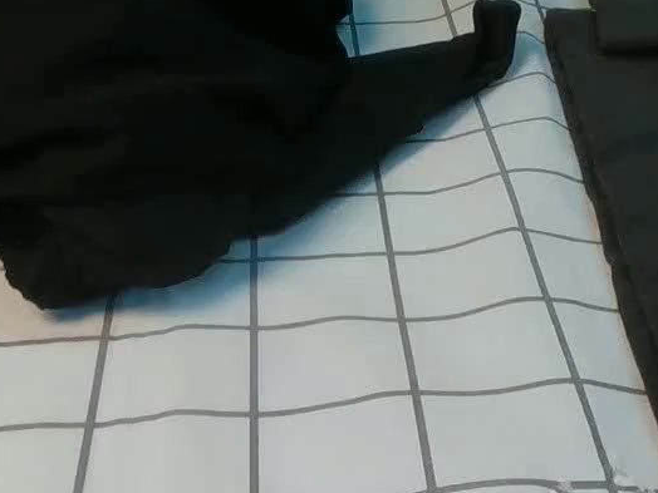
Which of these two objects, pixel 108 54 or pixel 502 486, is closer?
pixel 502 486

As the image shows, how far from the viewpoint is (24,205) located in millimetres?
355

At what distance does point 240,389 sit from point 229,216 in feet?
0.221

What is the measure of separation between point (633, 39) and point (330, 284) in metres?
0.219

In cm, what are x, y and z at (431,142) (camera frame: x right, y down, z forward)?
(4.1, -4.2, 45.7)

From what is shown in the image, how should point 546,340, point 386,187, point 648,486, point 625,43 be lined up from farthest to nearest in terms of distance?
1. point 625,43
2. point 386,187
3. point 546,340
4. point 648,486

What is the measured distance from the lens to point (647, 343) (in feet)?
1.145

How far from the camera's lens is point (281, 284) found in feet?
1.250

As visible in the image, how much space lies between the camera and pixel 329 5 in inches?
20.27

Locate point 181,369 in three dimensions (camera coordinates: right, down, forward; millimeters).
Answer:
(-45, 37, 345)

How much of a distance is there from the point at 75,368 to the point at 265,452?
70 mm

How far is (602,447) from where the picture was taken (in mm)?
313

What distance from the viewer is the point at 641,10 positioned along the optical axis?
0.539 m

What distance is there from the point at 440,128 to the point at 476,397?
164mm

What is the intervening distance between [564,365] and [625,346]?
22 mm

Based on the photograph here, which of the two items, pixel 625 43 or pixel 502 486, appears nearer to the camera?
pixel 502 486

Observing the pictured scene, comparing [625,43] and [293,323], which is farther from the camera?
[625,43]

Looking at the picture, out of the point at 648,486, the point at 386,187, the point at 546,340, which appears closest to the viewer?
the point at 648,486

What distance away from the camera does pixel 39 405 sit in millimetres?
333

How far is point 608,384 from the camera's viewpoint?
335 millimetres

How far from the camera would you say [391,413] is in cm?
32.7

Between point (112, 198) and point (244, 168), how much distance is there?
49 mm

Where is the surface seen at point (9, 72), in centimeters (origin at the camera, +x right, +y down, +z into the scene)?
(-9.9, -5.4, 35.8)
